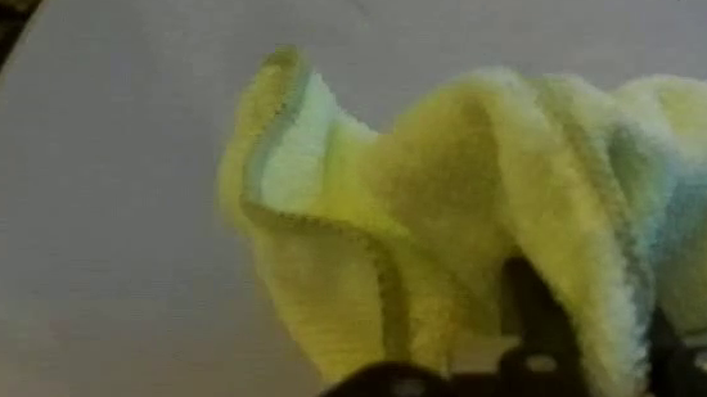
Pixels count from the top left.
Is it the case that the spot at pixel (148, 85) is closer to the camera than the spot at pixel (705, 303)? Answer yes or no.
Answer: no
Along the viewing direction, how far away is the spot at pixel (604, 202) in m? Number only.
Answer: 0.145
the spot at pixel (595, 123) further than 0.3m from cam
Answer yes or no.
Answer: no
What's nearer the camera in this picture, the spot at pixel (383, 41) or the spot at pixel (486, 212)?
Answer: spot at pixel (486, 212)
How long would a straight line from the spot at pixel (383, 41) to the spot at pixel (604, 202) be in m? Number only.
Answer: 0.310
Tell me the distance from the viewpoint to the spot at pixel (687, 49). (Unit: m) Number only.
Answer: 0.437
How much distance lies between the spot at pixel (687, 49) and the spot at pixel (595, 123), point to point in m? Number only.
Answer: 0.318
